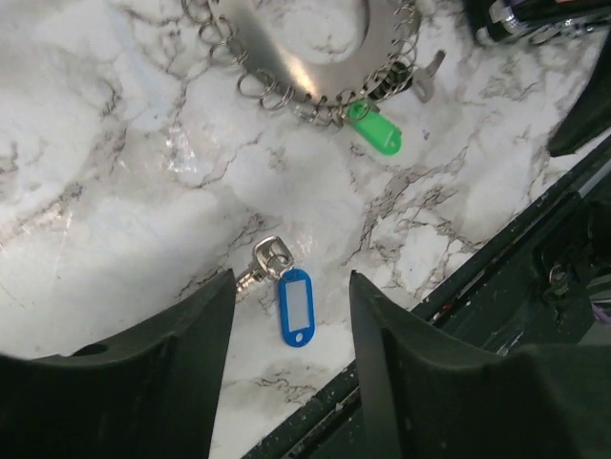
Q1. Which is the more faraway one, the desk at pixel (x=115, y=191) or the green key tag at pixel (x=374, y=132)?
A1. The green key tag.

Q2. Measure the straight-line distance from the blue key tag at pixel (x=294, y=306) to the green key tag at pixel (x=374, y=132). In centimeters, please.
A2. ~13.1 centimetres.

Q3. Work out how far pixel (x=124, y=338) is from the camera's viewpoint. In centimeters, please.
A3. ~8.2 centimetres.

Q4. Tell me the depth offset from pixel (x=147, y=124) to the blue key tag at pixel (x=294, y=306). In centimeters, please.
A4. ~3.4 centimetres.

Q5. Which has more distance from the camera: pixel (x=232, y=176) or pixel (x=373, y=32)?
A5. Pixel (x=373, y=32).

